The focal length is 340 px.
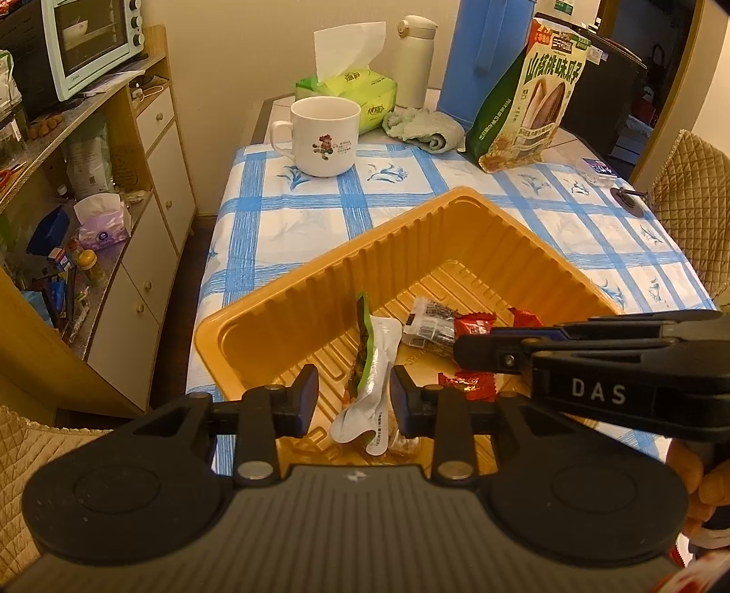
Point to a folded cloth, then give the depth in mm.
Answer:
[425,130], 455 mm

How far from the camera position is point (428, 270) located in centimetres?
31.7

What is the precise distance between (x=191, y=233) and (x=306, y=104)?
43.81 inches

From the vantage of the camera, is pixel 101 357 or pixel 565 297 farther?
pixel 101 357

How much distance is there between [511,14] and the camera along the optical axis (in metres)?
0.344

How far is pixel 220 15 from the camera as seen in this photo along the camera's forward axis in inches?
27.97

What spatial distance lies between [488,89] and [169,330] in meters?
1.115

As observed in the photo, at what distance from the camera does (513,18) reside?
0.348m

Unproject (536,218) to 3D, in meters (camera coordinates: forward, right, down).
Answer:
(0.409, 0.230, -0.103)

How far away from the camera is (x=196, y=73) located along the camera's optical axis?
2.799 ft

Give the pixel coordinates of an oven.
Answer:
(85,45)

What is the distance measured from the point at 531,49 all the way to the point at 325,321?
0.395 meters

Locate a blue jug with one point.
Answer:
(484,59)

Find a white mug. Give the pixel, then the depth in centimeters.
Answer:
(324,137), 35.0 centimeters

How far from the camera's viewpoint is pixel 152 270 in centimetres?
87.4

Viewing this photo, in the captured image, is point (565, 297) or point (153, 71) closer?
point (565, 297)

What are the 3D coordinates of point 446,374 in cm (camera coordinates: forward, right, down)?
(25.8, 6.3, 6.1)

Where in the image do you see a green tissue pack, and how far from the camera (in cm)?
(351, 86), 43.2 cm

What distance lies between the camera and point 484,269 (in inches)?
12.46

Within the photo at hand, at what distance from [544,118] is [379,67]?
0.675 m

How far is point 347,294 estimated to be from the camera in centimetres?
25.5

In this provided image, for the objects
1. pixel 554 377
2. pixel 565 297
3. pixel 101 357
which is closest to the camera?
pixel 554 377

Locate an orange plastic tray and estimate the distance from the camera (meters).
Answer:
(282, 293), 0.213 meters
